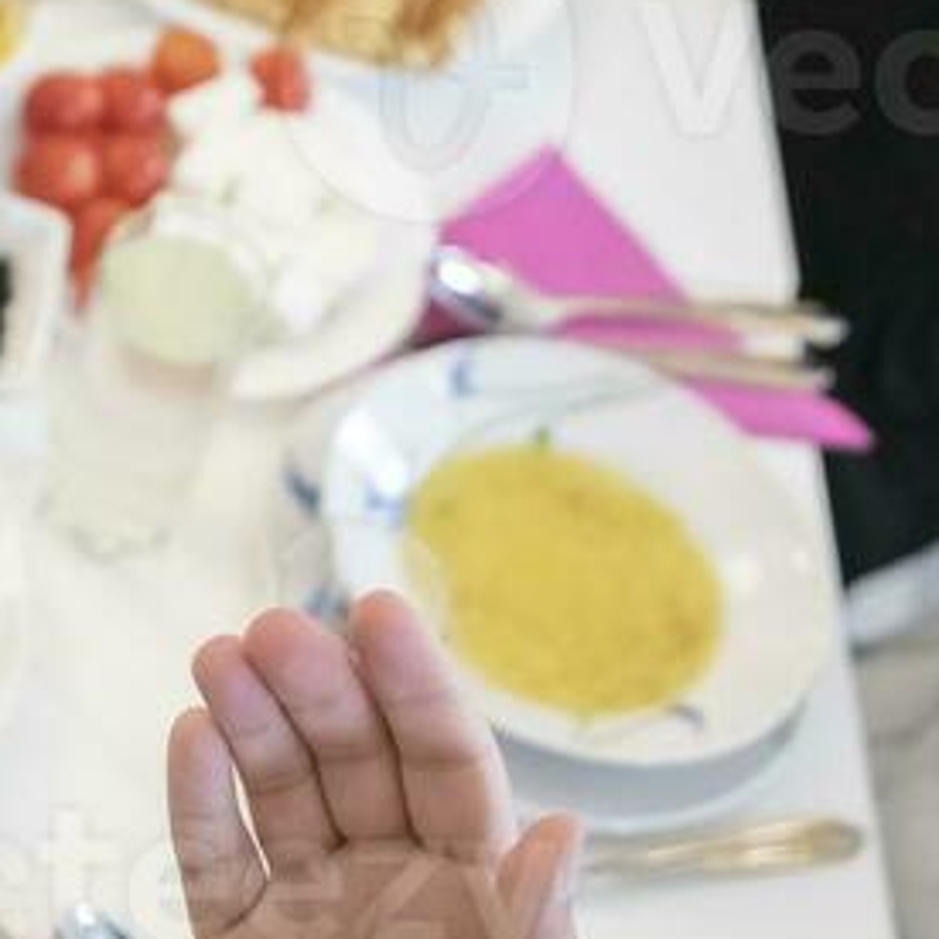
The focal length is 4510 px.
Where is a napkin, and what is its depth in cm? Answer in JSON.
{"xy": [616, 268], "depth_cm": 190.1}
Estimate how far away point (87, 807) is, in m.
1.63
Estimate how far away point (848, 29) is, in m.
2.36
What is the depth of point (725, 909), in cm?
166.9
